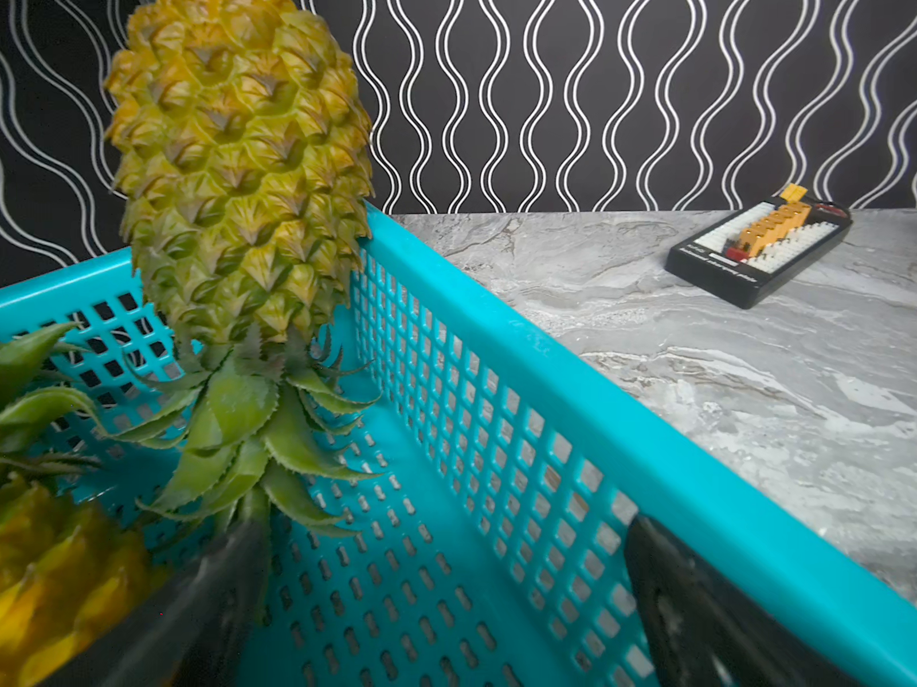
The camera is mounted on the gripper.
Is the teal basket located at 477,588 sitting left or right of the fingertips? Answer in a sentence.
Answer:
In this image, the teal basket located at 477,588 sits on the gripper's right.
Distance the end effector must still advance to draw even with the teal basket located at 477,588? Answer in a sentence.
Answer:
Along the gripper's pointing direction, the teal basket located at 477,588 lies ahead of the fingertips by 36mm.
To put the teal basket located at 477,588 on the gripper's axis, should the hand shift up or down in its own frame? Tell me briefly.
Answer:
It's down.
